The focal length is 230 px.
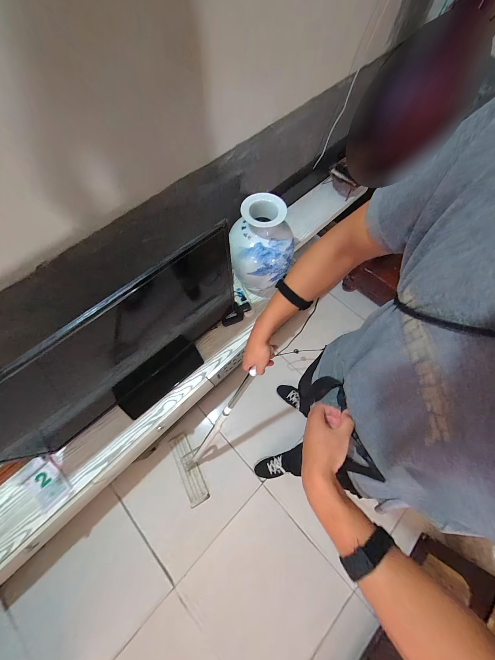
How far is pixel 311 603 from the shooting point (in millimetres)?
1106

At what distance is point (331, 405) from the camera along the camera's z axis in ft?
1.52

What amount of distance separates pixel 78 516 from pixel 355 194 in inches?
86.07

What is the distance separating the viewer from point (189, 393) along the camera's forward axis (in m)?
1.02

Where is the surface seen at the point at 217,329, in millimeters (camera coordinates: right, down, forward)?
(-148, -1, 1129)

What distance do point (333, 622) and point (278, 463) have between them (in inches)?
28.61

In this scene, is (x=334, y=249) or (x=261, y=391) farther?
(x=261, y=391)

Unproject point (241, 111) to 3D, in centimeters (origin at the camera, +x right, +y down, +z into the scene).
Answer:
(-1.9, -74.2, 77.6)

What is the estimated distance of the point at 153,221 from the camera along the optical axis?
2.591 ft

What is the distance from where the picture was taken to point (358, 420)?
38.8 centimetres

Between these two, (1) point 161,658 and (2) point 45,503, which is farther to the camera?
(1) point 161,658

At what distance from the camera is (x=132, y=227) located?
29.25 inches

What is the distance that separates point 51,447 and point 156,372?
450 mm

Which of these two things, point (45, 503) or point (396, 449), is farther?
point (45, 503)

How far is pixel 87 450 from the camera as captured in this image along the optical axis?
0.93 m

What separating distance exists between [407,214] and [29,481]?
4.599ft

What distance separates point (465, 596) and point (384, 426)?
115.5 cm

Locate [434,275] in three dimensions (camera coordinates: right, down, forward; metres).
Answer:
(0.192, -0.056, 0.235)

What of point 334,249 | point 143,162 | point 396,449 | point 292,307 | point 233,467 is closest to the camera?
point 396,449

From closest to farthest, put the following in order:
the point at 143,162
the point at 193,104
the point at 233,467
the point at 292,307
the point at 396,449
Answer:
the point at 396,449 → the point at 292,307 → the point at 193,104 → the point at 143,162 → the point at 233,467

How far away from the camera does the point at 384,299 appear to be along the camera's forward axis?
1.68m

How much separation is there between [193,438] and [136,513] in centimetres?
47.8

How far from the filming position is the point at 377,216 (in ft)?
1.03
